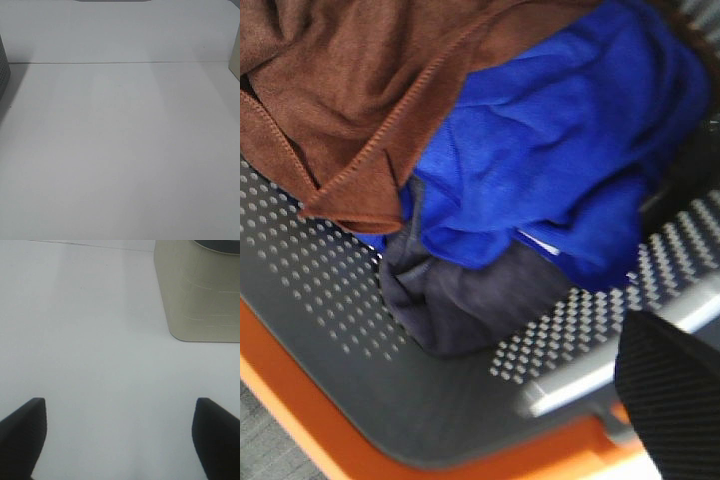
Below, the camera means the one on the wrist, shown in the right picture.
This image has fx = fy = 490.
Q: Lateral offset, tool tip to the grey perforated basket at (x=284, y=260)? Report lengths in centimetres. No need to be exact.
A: left 8 cm
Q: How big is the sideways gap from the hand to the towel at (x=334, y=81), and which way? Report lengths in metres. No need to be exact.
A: left 0.05 m
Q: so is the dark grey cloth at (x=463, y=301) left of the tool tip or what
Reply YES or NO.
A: NO
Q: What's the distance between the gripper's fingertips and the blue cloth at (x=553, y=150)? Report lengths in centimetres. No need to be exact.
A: 18 cm
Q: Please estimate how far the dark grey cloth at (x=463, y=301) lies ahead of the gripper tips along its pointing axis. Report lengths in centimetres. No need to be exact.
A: 18 cm
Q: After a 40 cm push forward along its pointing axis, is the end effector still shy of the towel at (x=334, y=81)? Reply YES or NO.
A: NO
